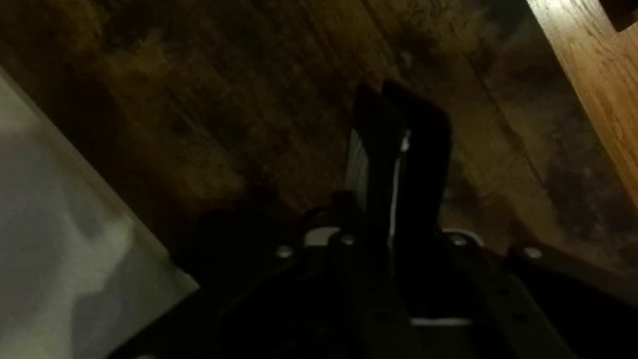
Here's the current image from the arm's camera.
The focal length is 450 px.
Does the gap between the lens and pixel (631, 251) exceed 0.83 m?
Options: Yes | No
No
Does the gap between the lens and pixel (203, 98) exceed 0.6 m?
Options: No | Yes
No
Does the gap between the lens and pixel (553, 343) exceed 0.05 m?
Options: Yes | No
Yes
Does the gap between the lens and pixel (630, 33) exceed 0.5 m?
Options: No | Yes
Yes
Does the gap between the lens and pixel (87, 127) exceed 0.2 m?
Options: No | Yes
Yes
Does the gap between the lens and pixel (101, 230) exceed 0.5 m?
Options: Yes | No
No
